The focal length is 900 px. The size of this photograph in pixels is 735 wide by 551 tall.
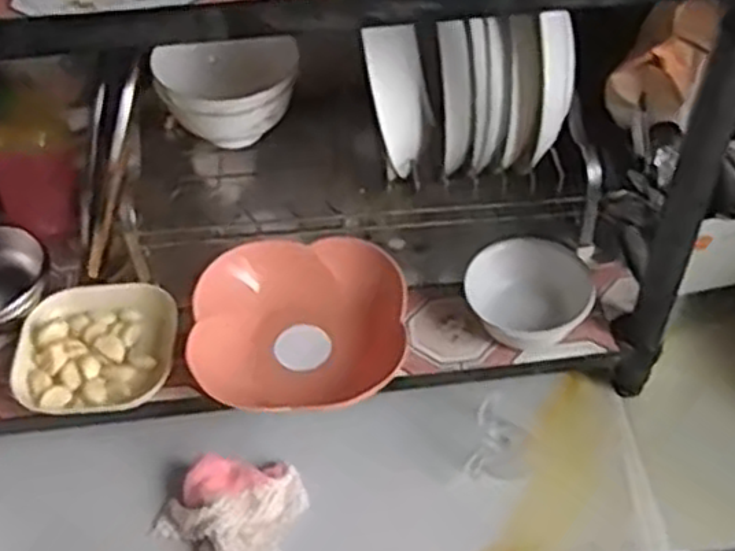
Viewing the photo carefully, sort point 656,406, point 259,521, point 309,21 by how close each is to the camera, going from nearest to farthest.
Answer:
point 309,21
point 259,521
point 656,406

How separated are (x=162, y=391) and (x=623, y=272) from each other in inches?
17.27

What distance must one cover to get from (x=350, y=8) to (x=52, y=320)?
1.500 ft

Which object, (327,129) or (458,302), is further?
(327,129)

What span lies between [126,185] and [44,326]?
146mm

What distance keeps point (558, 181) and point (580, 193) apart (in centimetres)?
2.3

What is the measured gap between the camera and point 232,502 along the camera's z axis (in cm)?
76.6

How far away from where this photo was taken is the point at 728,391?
892mm

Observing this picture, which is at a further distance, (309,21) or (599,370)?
(599,370)

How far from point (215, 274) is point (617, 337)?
1.193ft

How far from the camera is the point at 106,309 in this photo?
0.834 m

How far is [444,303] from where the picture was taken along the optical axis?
82.8 cm

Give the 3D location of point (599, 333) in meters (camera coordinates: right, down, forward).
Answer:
(0.206, 0.052, 0.793)

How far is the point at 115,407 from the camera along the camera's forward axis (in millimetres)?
755

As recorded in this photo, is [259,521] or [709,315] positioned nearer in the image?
[259,521]

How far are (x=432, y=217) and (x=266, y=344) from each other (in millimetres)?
198

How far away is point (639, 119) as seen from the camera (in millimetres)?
785

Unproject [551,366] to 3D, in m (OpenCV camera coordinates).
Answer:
(0.165, 0.081, 0.799)

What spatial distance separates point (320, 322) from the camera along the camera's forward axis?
2.662 feet

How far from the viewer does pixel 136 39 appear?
1.644ft

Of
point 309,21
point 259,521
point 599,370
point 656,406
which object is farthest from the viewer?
point 656,406

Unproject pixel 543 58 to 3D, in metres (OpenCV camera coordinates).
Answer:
(0.150, -0.185, 0.765)

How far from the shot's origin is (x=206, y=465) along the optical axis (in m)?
0.785
